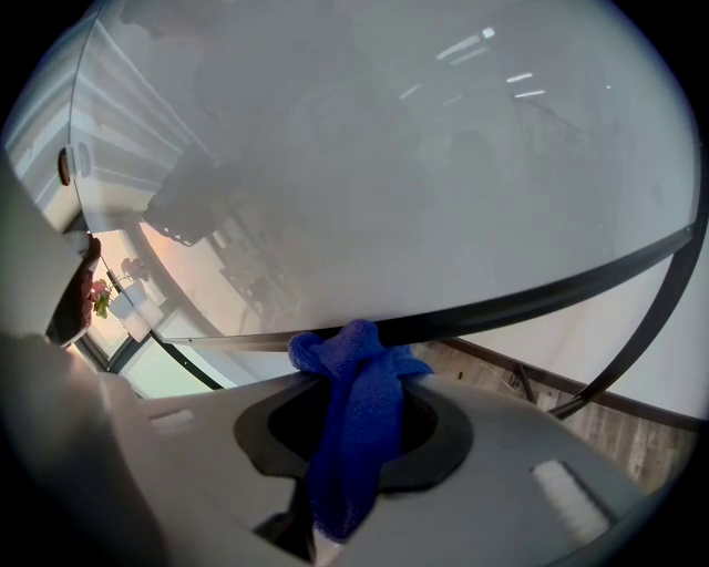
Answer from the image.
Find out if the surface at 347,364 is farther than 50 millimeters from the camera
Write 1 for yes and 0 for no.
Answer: 1
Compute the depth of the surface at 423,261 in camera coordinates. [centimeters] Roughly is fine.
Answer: Approximately 7 centimeters
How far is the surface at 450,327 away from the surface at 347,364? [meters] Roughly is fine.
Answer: Approximately 0.06 meters
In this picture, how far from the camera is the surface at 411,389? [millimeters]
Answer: Approximately 70 millimeters
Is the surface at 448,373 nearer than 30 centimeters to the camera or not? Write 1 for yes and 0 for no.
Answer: 0
